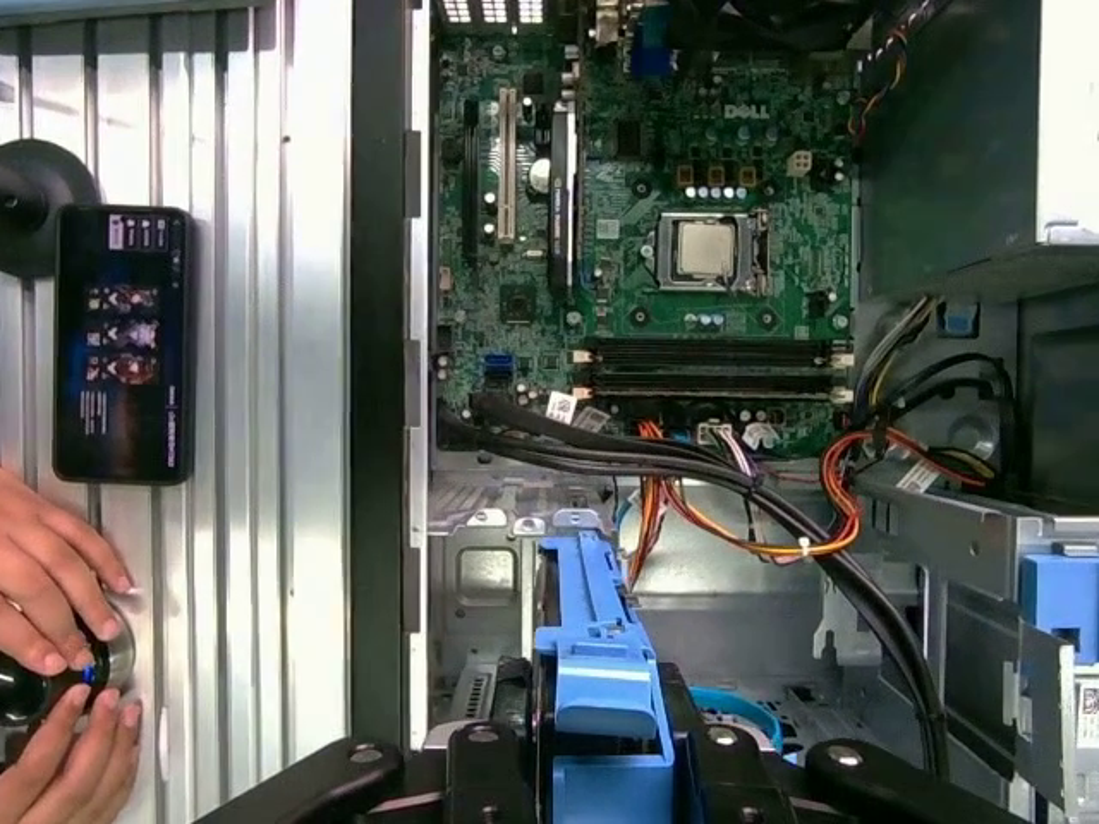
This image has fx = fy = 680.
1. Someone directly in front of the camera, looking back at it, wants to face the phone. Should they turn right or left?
right
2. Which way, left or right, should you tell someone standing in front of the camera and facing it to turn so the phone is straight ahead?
right
